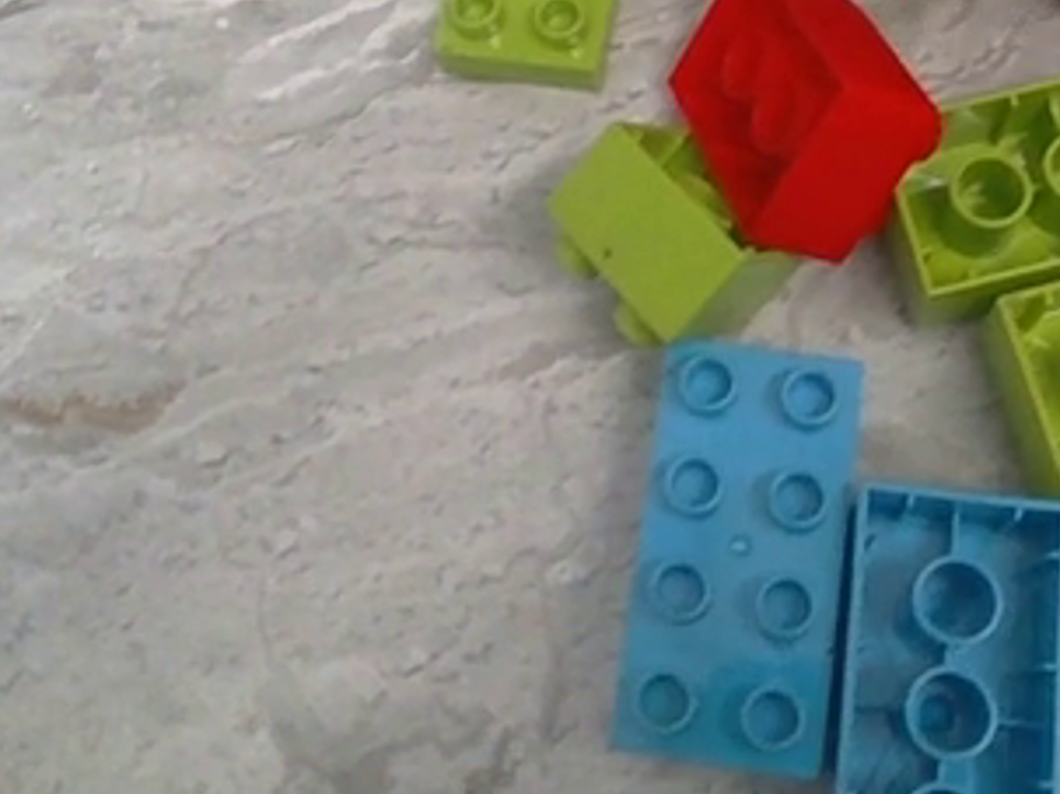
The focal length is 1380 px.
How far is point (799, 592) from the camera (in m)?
0.21
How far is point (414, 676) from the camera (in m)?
0.23
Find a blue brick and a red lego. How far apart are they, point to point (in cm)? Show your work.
Blue brick: at (739, 571), depth ≈ 20.8 cm
Red lego: at (809, 117), depth ≈ 21.4 cm
Difference across the image ≈ 7.0 cm
Depth difference = 21.4 - 20.8 = 0.6 cm
Straight-line distance = sqrt(difference across the image^2 + depth difference^2) = sqrt(7.0^2 + 0.6^2) = 7.0 cm
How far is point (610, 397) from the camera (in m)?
0.24
